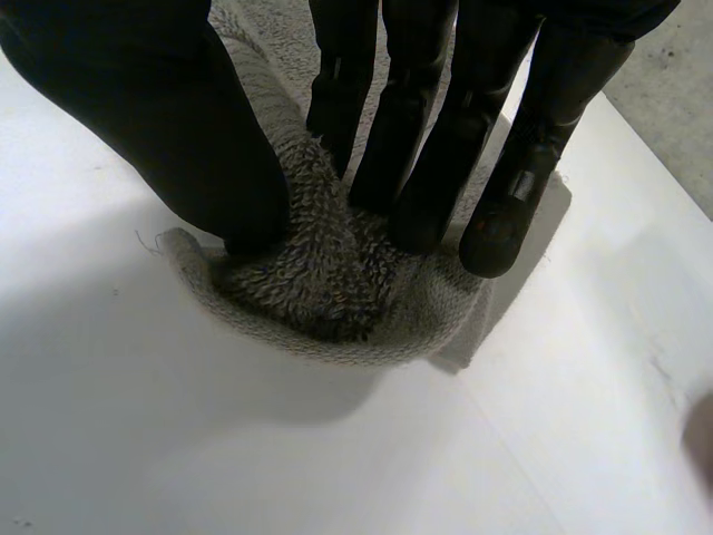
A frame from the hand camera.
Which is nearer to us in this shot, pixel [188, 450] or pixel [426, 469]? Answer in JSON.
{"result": "pixel [188, 450]"}
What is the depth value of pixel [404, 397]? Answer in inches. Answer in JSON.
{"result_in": 6.4}
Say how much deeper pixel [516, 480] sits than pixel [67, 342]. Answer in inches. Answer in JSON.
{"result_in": 2.2}
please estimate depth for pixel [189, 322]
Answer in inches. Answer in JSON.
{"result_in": 5.3}
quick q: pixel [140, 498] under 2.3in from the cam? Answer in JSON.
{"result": false}
